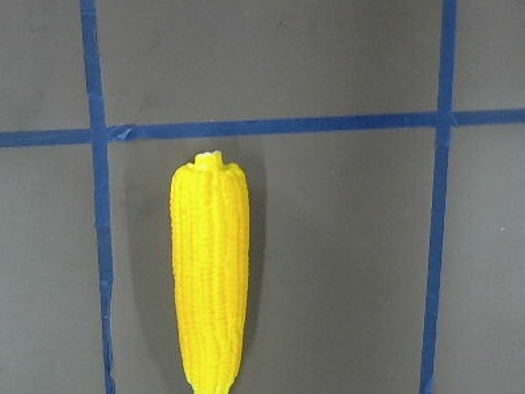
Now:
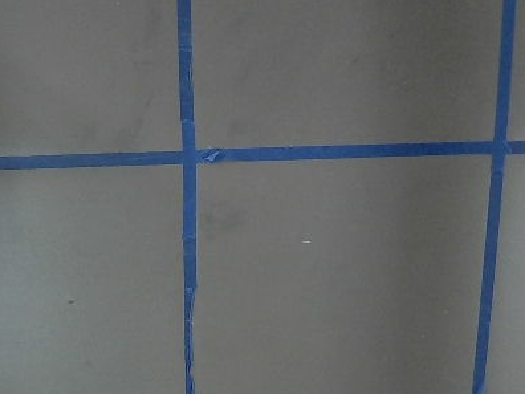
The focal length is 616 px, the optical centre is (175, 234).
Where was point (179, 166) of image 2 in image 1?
[88, 146]
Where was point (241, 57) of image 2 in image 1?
[152, 22]
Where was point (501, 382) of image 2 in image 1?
[453, 377]
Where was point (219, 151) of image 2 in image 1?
[131, 128]
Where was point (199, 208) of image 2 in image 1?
[112, 193]
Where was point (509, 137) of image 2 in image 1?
[455, 107]
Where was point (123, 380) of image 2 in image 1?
[37, 382]
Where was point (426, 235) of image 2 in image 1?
[365, 218]
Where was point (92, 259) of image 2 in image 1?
out of view
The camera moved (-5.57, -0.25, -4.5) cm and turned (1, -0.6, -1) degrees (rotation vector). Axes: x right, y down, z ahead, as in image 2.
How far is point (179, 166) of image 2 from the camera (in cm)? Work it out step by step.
Match in image 1: (88, 146)
Lens distortion: small
Without the rotation = (88, 146) rotated by (-1, 0.6, 1) degrees = (96, 156)
Shift in x = 96 - 179 = -83 px
Pixels from centre = 96 - 175 = -79 px
Depth = (focal length * move right - pixels from centre * move ahead) / shift = (616 * (-5.57) - (-79) * (-4.5)) / (-83) = (-3431.12 - 355.5) / (-83) = -3786.62 / (-83) = 45.6 cm
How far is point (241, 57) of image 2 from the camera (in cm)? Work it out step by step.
Match in image 1: (152, 22)
Lens distortion: small
Without the rotation = (152, 22) rotated by (-1, 0.6, 1) degrees = (162, 34)
Shift in x = 162 - 241 = -79 px
Pixels from centre = 162 - 175 = -13 px
Depth = (focal length * move right - pixels from centre * move ahead) / shift = (616 * (-5.57) - (-13) * (-4.5)) / (-79) = (-3431.12 - 58.5) / (-79) = -3489.62 / (-79) = 44.2 cm
